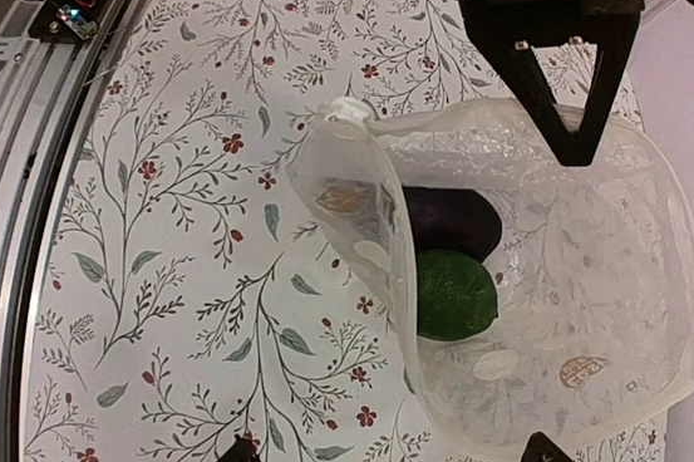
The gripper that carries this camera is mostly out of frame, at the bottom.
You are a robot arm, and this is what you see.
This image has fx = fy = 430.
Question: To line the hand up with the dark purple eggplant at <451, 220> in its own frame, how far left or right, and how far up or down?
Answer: 48 mm right, then 32 mm down

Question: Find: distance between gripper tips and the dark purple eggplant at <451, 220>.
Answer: 231 mm

